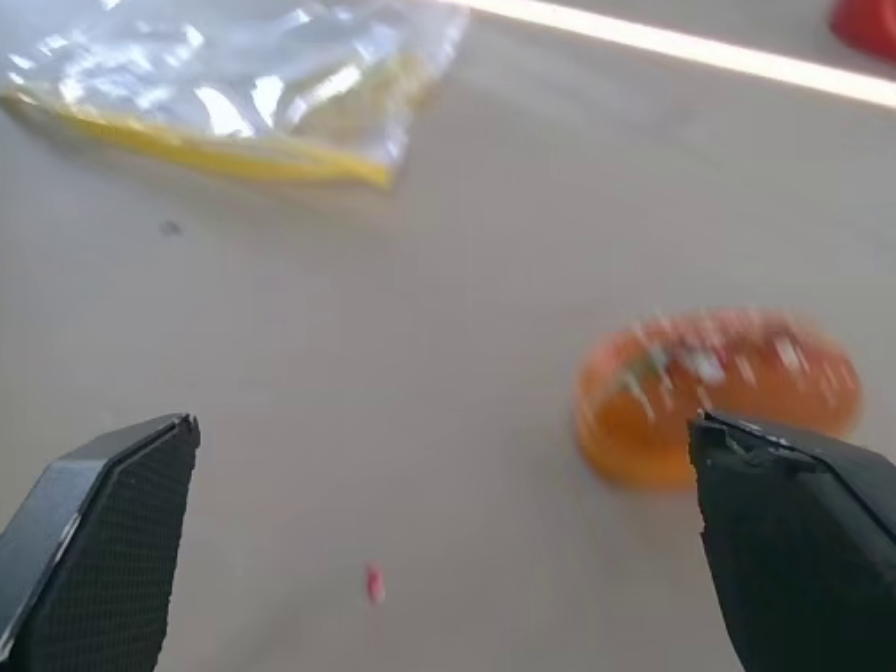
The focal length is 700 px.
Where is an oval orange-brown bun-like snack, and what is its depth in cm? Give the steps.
Position in the image: (758, 364)
Opposite edges: (577, 434), (840, 346)
Apparent size = sqrt((840 - 577)^2 + (434 - 346)^2) = 277 px
Real size: about 7.8 cm
Distance from the camera = focal length * real size / apparent size = 700 * 7.8 / 277 = 19.7 cm
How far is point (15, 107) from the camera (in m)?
0.34
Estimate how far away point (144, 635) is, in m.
0.08
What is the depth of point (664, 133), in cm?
34.6
